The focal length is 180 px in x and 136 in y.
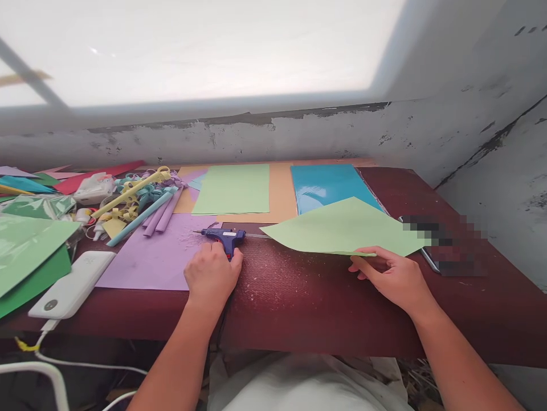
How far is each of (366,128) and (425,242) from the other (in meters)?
0.508

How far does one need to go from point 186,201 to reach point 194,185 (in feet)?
0.290

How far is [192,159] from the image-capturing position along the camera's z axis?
73.5 cm

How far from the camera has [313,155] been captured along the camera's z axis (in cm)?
73.1

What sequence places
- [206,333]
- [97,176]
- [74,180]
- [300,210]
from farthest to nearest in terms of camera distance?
[74,180], [97,176], [300,210], [206,333]

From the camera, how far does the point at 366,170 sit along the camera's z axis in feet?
2.013

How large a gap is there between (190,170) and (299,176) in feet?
1.297

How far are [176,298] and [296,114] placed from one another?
0.713 m

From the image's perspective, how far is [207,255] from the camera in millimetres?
308

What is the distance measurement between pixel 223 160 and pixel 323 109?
1.391 ft

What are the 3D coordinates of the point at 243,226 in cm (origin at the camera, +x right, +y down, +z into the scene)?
(-7.5, 6.7, 43.4)

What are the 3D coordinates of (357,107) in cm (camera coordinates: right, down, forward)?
(25.1, -39.4, 57.6)

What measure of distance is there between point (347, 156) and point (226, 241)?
64.0cm

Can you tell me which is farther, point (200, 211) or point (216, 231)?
point (200, 211)

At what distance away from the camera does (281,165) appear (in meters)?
0.650

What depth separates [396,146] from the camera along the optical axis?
2.352 ft

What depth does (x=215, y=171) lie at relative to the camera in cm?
63.5

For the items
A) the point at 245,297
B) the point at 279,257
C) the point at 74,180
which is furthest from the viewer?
the point at 74,180

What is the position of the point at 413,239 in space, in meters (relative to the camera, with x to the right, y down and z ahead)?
(0.288, 0.092, 0.396)

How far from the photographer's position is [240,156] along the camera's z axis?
72.8cm

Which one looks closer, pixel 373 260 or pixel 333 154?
pixel 373 260

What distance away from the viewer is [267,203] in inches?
19.47

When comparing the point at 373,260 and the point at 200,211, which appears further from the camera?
the point at 200,211
